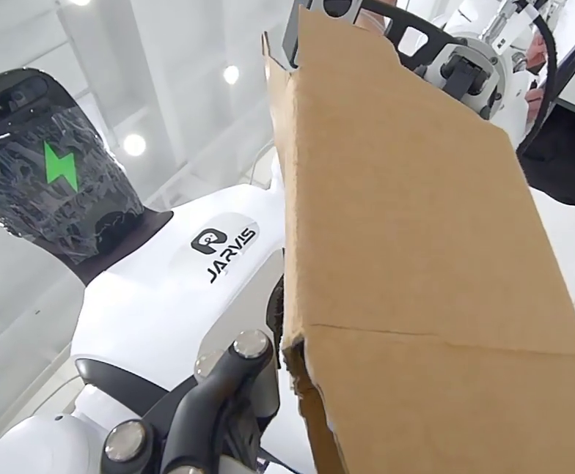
Give an estimate of the distance between the surface at (98,55) and the surface at (524,424).
My estimate is 4.23 meters.

So how far away from us is the surface at (104,341) in this picture?
About 0.34 meters from the camera.

Between the surface at (524,424) and the surface at (98,55), how much farther out is the latter?
3.41 meters.

depth check: the surface at (540,362) beyond the surface at (213,60)?
nope

How far does the camera sit from the surface at (166,57)?
The surface at (166,57) sits about 4.02 meters away.

what is distance of the surface at (201,130) to the camera
The surface at (201,130) sits about 4.78 meters away.

